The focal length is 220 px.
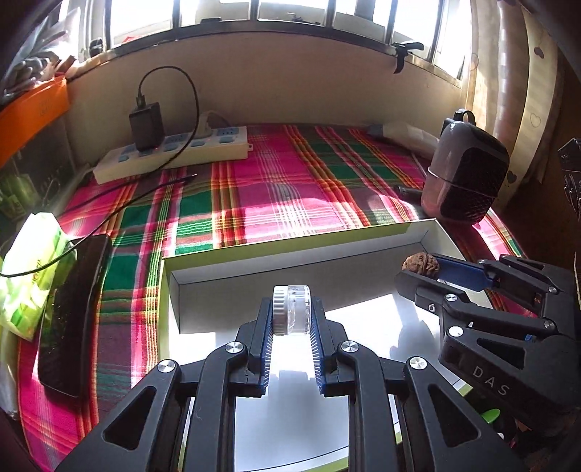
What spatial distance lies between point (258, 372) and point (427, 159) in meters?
0.47

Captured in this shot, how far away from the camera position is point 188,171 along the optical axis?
0.873 feet

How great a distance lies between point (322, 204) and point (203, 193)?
0.438ft

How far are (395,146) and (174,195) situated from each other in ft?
1.36

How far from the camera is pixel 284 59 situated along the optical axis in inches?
11.76

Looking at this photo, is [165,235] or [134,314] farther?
[165,235]

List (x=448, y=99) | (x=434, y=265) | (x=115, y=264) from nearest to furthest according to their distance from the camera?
1. (x=434, y=265)
2. (x=115, y=264)
3. (x=448, y=99)

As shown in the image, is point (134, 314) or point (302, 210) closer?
point (134, 314)

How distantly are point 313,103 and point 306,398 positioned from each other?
0.46 m

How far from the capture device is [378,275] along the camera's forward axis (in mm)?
181

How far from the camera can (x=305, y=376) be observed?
5.00 inches

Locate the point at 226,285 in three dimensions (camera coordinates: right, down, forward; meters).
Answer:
(-0.049, 0.029, 0.164)

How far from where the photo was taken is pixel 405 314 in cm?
15.9

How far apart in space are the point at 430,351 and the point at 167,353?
0.19 m

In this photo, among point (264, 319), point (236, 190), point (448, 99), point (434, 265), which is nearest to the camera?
point (264, 319)

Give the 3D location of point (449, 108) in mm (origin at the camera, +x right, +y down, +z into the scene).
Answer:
(436, -380, 407)

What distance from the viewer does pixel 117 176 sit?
25.1 cm

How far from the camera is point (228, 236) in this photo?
0.20 metres

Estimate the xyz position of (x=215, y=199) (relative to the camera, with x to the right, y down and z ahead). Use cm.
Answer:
(-8.1, -5.1, 22.8)

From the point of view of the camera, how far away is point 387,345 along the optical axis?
143 millimetres

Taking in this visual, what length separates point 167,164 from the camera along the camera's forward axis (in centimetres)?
26.4

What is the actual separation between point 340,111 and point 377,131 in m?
0.09

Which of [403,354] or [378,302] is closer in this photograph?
[403,354]
